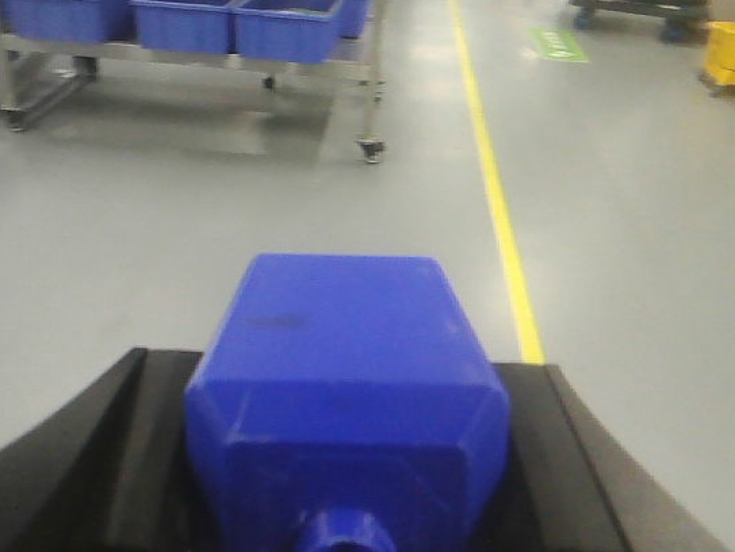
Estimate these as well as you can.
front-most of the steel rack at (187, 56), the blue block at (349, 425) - The blue block
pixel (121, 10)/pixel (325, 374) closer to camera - Pixel (325, 374)
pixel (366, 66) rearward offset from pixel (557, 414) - 2278 millimetres
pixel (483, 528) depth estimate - 93 millimetres
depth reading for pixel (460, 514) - 86 millimetres
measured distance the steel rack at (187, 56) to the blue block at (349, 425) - 2473 millimetres
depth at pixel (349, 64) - 2372 millimetres
